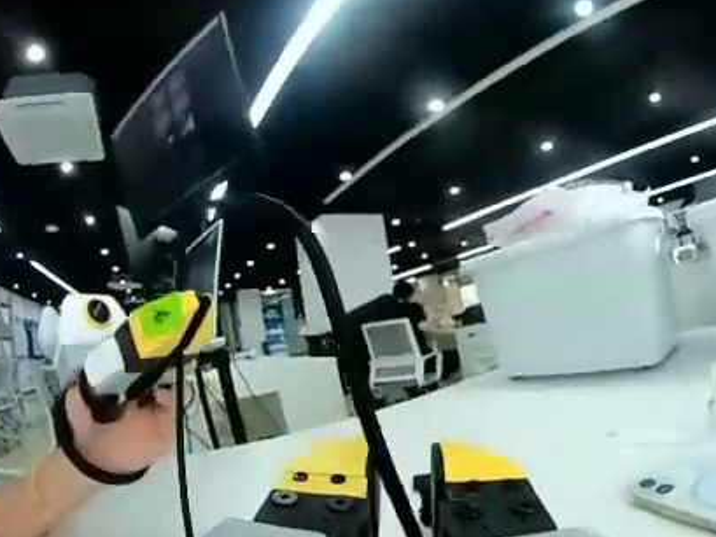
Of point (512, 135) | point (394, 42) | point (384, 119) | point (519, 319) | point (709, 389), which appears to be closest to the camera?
point (709, 389)

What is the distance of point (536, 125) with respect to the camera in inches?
143.81

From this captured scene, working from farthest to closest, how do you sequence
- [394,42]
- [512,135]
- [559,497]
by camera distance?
[512,135] > [394,42] > [559,497]

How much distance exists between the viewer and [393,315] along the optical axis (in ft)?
10.552

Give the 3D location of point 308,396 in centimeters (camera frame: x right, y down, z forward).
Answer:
(-31.2, 76.8, 213.7)

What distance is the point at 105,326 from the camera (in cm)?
24.2

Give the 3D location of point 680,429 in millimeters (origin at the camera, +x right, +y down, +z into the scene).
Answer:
(318, 171, 242)

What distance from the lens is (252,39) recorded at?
2.123m

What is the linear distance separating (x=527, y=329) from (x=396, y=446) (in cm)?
37.4

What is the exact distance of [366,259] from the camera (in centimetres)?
553.4

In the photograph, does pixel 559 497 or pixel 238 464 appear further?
pixel 238 464

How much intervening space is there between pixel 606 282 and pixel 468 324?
3068 mm

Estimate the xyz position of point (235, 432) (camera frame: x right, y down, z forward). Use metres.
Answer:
(-0.328, 0.418, 0.852)

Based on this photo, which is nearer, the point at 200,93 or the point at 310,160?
the point at 200,93

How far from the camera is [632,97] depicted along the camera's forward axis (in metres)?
2.907

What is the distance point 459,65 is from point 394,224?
133.32 inches

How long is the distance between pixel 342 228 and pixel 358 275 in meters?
0.754

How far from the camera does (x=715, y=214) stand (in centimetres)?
31.4

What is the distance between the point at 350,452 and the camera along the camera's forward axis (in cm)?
9.4

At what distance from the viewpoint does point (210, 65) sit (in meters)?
0.678

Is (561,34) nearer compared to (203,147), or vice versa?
(203,147)

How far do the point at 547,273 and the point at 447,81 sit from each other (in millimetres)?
2921

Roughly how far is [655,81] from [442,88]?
239.2 centimetres
